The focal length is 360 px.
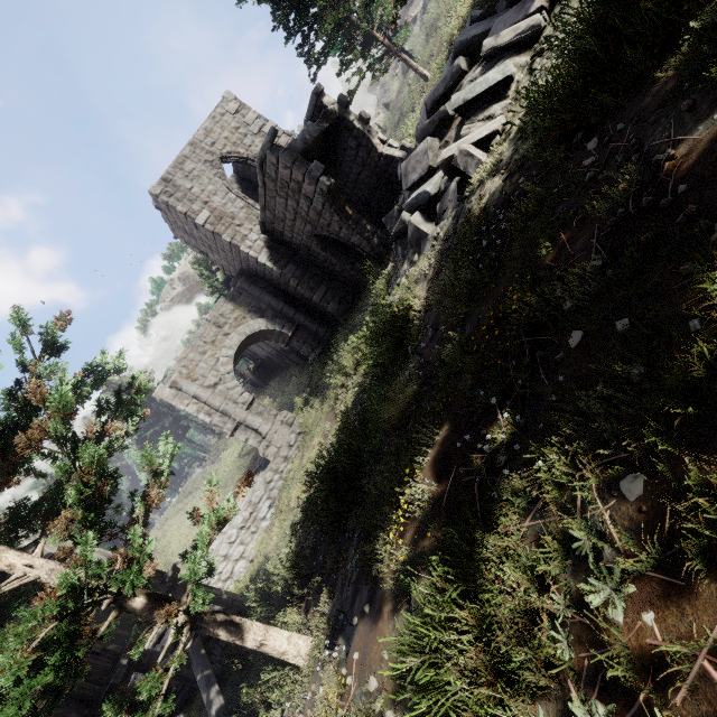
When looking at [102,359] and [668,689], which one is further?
[102,359]

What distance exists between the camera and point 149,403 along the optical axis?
132ft

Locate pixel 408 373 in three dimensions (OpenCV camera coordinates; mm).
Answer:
(705, 214, 5066)

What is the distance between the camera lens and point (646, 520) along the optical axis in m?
1.72

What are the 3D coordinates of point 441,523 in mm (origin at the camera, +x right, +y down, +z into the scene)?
(718, 1421, 3082)

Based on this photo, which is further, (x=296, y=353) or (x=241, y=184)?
(x=296, y=353)

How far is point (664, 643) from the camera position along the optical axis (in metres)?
1.47

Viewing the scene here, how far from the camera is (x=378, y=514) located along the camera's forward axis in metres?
4.68

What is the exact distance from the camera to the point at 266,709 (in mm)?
6625

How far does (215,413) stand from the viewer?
16594 mm

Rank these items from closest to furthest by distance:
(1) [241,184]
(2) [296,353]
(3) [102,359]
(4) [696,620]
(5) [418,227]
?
(4) [696,620]
(3) [102,359]
(5) [418,227]
(1) [241,184]
(2) [296,353]

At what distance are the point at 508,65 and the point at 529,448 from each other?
21.1ft

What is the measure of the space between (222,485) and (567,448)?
2835 centimetres

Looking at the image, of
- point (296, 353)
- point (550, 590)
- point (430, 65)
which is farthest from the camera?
point (296, 353)

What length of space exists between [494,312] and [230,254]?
1599cm

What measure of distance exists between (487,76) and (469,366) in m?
5.66

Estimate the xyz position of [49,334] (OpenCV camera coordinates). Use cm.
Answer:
(-460, -36, 535)

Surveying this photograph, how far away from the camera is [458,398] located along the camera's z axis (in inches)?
138

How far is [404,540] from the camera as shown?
3.47 meters

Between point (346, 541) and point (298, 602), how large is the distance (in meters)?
2.30

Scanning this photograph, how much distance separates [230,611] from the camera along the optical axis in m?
10.8

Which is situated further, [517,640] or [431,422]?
[431,422]

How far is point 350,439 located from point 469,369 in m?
3.91
